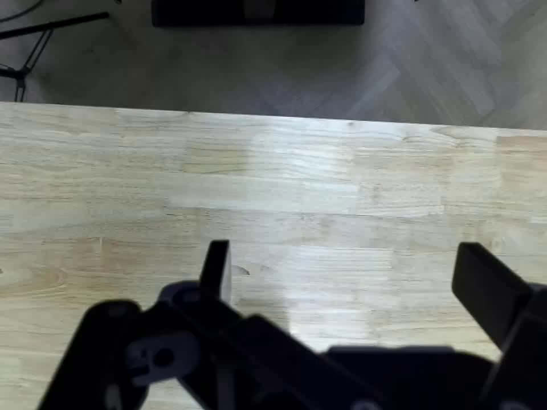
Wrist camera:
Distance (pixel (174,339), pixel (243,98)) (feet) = 5.0
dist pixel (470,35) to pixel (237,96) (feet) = 2.9
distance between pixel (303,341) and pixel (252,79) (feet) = 3.7
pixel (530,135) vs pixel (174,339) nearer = pixel (174,339)
